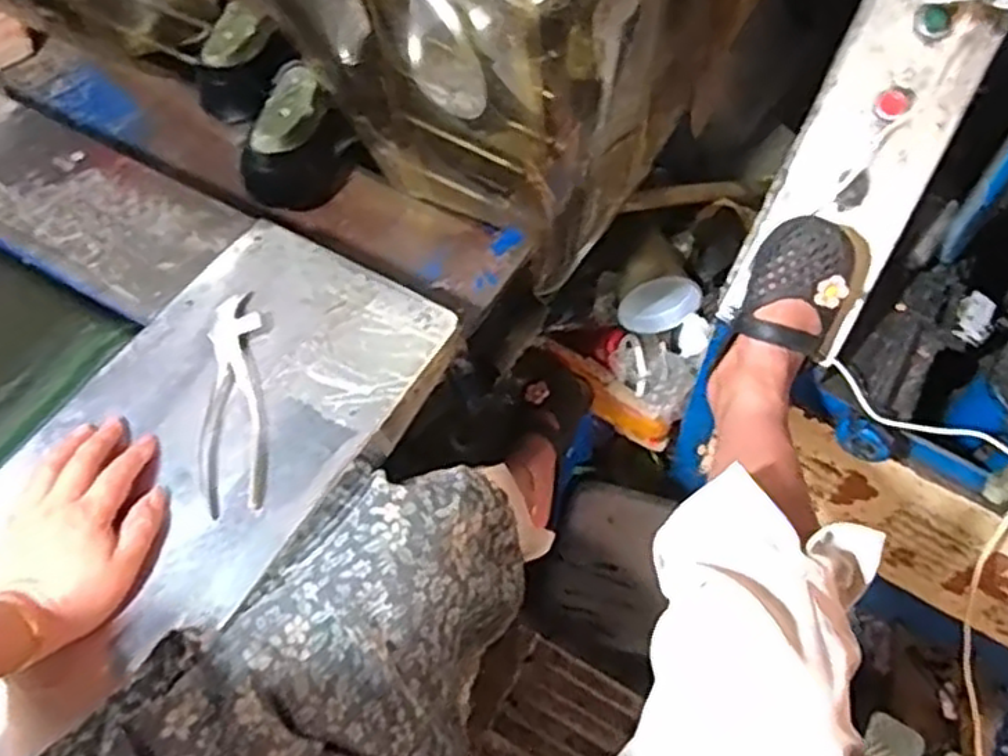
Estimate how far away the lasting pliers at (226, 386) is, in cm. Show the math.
Edge pixels: (249, 292), (249, 508)
Physical span across the line of sight ≈ 17.3 cm
Apparent span = 508 − 292 = 216 px
Focal length ≈ 840 px
Distance from the camera = focal length × physical span / apparent span = 840 × 17.3 / 216 = 67.3 cm
